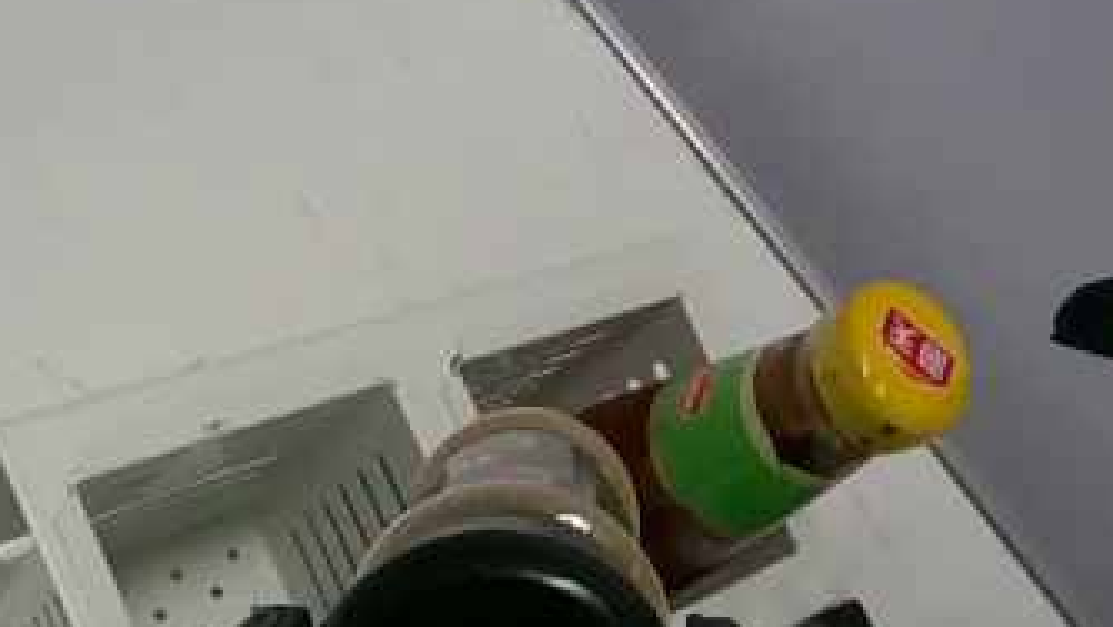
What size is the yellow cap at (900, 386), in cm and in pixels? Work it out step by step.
True size ~ 3.2 cm
Endpoints: (854, 293), (927, 439)
Apparent size = sqrt((927 - 854)**2 + (439 - 293)**2) = 163 px
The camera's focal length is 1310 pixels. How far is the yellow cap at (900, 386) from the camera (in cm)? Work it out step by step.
Depth = focal length * true size / apparent size = 1310 * 3.2 / 163 = 25.7 cm
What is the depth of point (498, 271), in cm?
48.7
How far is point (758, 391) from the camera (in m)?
0.274
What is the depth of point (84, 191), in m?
0.415
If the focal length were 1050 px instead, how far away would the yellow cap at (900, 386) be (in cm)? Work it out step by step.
Depth = focal length * true size / apparent size = 1050 * 3.2 / 163 = 20.6 cm
